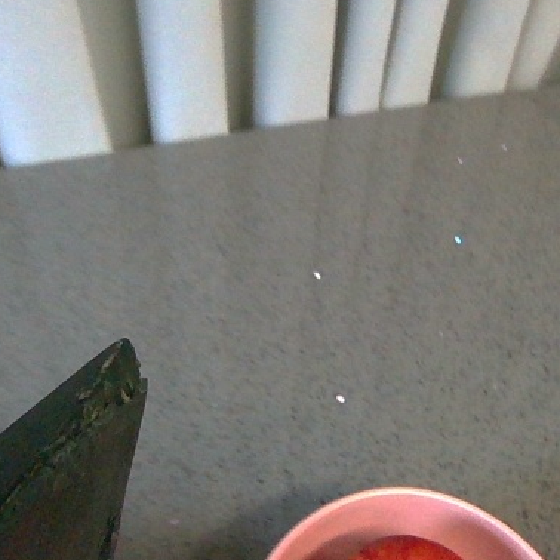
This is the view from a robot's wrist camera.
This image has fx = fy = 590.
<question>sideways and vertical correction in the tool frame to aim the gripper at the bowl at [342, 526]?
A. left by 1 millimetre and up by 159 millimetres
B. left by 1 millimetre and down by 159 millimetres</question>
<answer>B</answer>
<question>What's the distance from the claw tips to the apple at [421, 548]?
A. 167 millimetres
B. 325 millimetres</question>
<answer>A</answer>
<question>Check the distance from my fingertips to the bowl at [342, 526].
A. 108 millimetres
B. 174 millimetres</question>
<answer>B</answer>
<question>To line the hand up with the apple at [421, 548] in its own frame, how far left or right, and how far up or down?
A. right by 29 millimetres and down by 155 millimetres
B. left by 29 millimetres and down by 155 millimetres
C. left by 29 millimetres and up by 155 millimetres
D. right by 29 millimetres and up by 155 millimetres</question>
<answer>A</answer>
